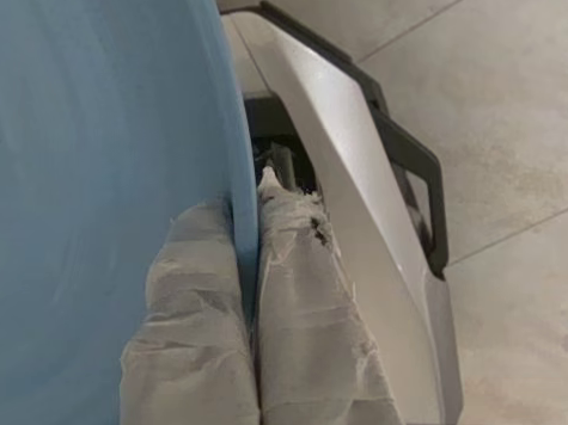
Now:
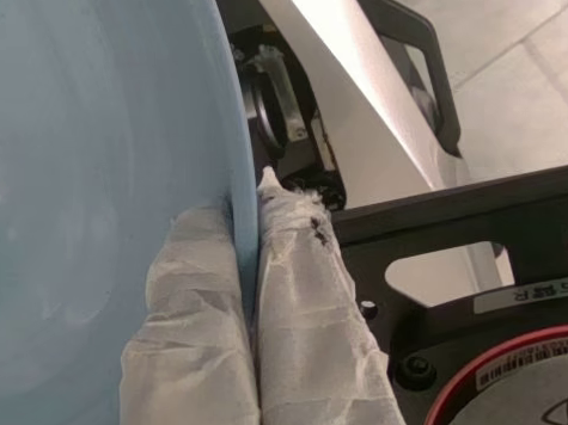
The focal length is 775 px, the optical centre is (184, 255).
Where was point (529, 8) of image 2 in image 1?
out of view
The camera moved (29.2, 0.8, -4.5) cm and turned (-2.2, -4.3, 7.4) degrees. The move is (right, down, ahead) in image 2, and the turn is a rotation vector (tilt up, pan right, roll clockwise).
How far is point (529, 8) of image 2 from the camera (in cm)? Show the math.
In image 1: out of view, so can't triangulate
Depth ≈ 98.1 cm
